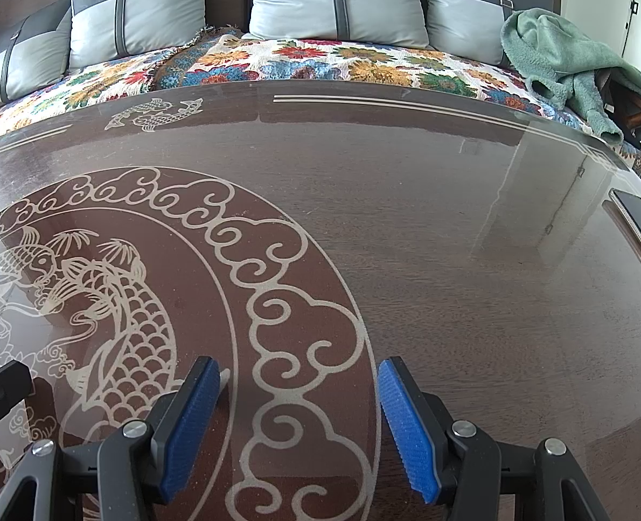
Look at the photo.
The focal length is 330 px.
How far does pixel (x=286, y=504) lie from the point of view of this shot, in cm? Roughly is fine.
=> ~9 centimeters
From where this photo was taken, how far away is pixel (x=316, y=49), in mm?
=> ~736 millimeters
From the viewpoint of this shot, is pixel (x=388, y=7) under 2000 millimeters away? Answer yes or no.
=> yes
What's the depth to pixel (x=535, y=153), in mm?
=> ~275 millimeters
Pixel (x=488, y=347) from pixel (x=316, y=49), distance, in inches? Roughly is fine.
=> ~33 inches
